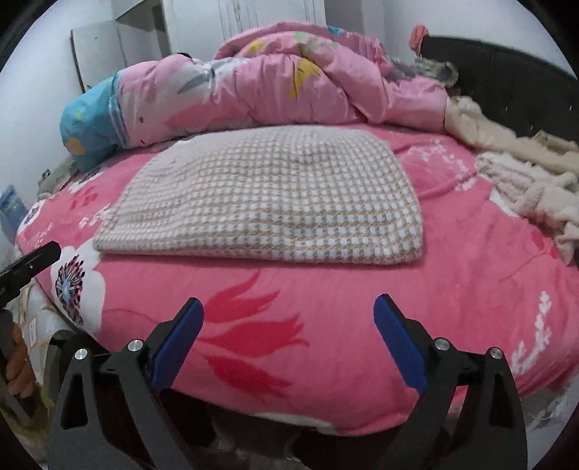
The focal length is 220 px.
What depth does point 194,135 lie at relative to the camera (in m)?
0.57

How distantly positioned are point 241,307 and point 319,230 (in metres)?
0.11

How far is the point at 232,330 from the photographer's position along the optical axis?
194 mm

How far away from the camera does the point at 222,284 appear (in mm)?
225

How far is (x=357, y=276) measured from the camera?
212 millimetres

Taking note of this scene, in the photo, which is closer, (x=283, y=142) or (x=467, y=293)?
(x=467, y=293)

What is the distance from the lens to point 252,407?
6.91 inches

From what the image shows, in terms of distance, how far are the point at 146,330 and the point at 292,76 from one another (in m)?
0.57

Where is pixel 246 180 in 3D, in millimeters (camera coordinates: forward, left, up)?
(277, 52, 77)

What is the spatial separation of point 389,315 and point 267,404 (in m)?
0.16

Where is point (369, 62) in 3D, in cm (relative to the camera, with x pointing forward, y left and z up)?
(41.1, -21.4, 45.9)

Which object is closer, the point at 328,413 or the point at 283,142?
the point at 328,413

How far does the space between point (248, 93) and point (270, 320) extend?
0.52m

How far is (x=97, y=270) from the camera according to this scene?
251 millimetres

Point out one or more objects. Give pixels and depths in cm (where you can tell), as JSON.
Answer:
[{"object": "dark headboard", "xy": [507, 80]}, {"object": "pink flowered bedspread", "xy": [290, 325], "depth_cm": 19.1}]

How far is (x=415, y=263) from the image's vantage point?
0.691 feet

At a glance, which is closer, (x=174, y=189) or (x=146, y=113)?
(x=174, y=189)

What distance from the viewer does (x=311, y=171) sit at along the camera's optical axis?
0.946 feet
